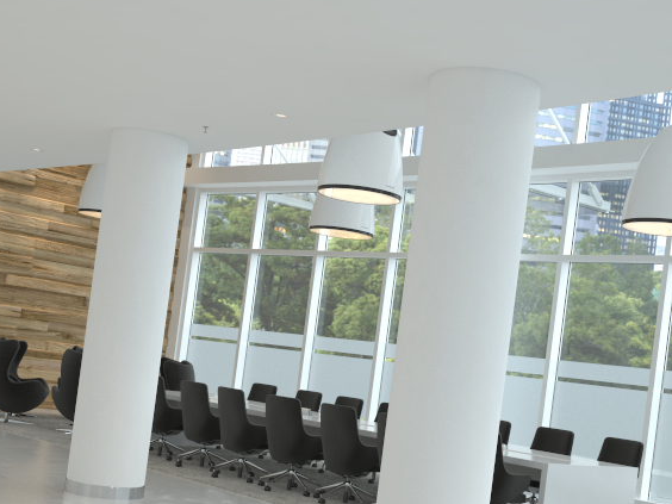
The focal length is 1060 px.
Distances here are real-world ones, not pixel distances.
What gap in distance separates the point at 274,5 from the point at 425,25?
0.77 meters

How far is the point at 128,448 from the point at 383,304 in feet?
26.1

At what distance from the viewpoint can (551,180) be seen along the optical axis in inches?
569

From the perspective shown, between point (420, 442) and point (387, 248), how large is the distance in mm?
10632

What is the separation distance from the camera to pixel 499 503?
873 cm

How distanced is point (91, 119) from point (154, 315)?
66.6 inches

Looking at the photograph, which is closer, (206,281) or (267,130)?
(267,130)

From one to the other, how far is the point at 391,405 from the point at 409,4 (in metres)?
2.25

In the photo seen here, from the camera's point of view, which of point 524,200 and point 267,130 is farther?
point 267,130

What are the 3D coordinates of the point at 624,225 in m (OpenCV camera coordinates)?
(2.88, -0.26, 10.56)

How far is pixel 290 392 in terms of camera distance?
17.6 m

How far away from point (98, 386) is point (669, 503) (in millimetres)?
7302

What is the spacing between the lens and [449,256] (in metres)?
5.95

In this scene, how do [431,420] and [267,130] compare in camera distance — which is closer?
[431,420]

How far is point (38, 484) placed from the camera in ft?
29.6

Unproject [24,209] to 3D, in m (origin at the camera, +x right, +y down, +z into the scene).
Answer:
(-5.17, -0.70, 17.77)

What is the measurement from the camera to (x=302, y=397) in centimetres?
1408

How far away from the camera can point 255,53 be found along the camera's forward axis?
20.9 feet

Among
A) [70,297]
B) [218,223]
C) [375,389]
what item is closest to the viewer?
[375,389]

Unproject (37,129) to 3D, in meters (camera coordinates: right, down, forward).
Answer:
(-2.67, -1.09, 9.63)

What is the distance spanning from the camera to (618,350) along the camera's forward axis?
13.4m

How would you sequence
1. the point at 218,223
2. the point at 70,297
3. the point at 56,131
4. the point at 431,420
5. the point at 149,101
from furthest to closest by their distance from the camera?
the point at 218,223 → the point at 70,297 → the point at 56,131 → the point at 149,101 → the point at 431,420

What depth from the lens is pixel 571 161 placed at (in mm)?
13800
